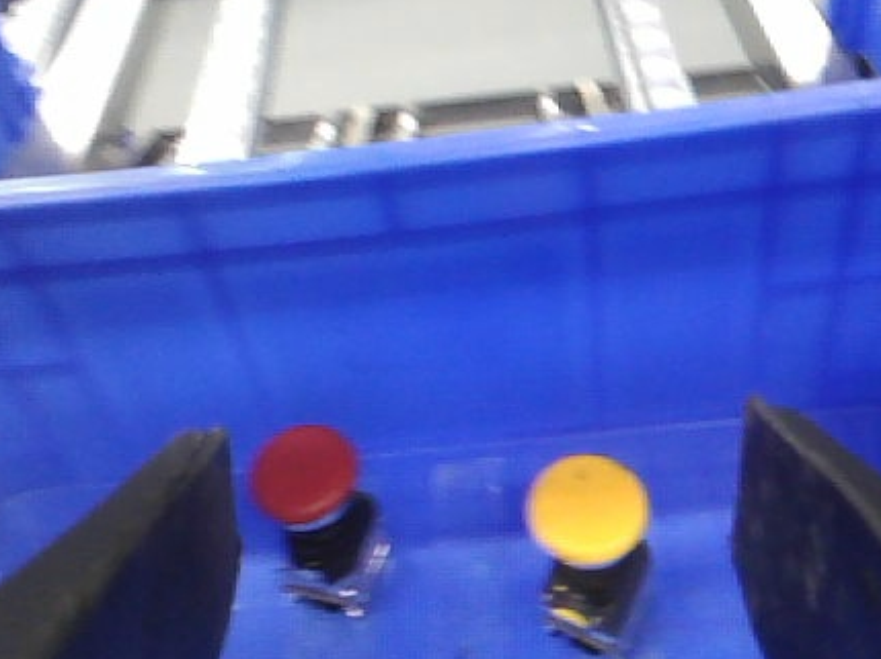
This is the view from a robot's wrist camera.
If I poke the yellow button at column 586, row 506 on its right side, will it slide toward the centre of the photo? yes
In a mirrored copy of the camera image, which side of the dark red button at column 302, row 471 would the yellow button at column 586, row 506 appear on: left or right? left
